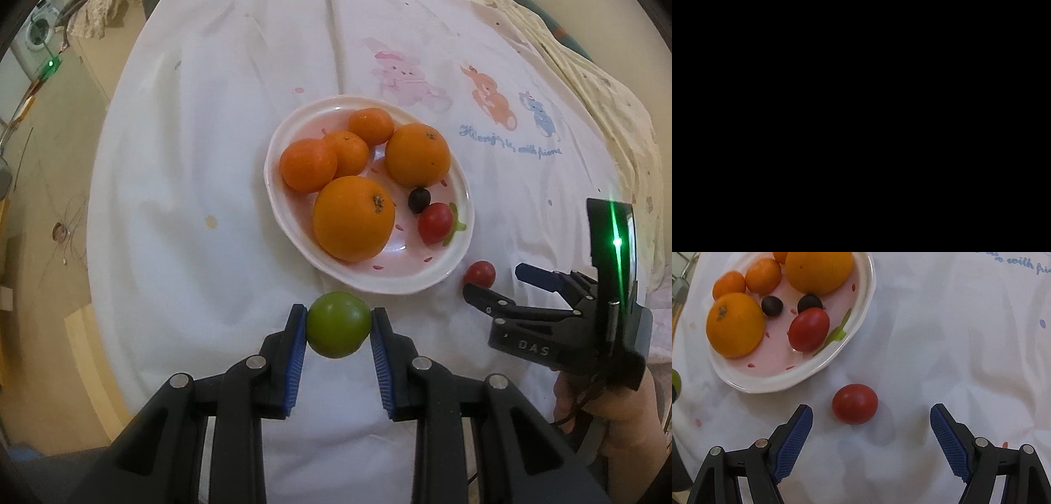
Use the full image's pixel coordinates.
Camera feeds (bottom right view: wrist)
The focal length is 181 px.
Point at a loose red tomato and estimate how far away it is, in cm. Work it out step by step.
Location: (855, 404)
Edge pixels: (831, 404), (878, 404)
Span in pixels = 878 − 831 = 47 px
True span ≈ 3.3 cm
Depth = focal length × true span / span in pixels = 181 × 3.3 / 47 = 12.7 cm
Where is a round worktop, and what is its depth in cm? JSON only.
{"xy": [965, 339], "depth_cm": 13.5}
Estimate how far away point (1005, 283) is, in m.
0.144
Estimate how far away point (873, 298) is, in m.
0.153
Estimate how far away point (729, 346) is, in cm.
12.2
